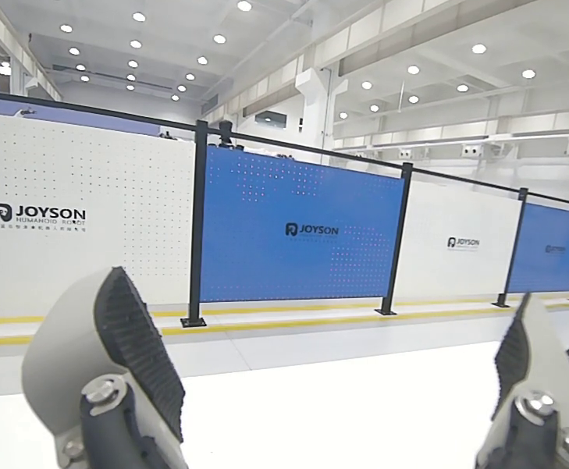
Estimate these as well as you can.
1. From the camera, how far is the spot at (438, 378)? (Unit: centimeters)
Close to 55.8 cm.
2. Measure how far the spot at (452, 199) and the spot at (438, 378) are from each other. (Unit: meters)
Straight line: 2.539 m.
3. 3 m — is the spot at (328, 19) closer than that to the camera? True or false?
False
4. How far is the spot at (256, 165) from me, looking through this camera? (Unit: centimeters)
It's 219.7 cm away.
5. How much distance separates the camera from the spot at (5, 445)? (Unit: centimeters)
Somewhere near 36.6 cm.
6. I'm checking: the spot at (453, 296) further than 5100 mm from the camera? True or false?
False
